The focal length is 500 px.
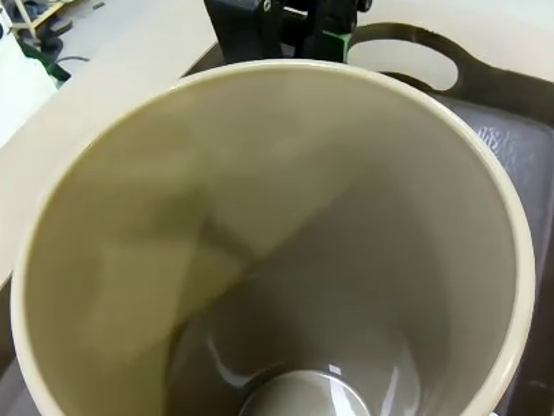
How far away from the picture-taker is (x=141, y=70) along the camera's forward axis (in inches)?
16.84

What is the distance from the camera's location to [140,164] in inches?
4.41

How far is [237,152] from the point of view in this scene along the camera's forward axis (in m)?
0.123

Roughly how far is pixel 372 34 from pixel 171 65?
0.179m

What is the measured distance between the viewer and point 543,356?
199 millimetres

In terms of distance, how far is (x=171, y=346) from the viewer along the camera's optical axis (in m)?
0.138

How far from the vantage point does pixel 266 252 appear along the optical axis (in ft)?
0.484

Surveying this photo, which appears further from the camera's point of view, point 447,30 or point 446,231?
point 447,30

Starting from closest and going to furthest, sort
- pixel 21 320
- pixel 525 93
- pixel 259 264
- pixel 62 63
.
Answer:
pixel 21 320
pixel 259 264
pixel 525 93
pixel 62 63

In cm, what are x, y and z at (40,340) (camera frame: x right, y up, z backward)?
(-4.2, -2.3, -7.9)

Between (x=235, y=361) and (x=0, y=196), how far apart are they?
11.18 inches

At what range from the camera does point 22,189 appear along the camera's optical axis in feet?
1.157

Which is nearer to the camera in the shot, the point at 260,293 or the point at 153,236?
the point at 153,236

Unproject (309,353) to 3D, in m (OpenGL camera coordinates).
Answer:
(0.012, -0.053, -0.176)

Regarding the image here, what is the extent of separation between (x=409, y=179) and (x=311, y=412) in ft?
0.340

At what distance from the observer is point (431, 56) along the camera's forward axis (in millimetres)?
353

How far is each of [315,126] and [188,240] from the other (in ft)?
0.152

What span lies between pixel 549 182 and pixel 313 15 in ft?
0.580

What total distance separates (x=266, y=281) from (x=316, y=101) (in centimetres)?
6.4

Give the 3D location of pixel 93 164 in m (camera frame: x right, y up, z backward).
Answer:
(-0.040, 0.009, -0.102)

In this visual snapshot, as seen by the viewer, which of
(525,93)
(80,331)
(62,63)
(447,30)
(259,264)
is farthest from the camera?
(62,63)

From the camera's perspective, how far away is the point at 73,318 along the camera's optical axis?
96 mm
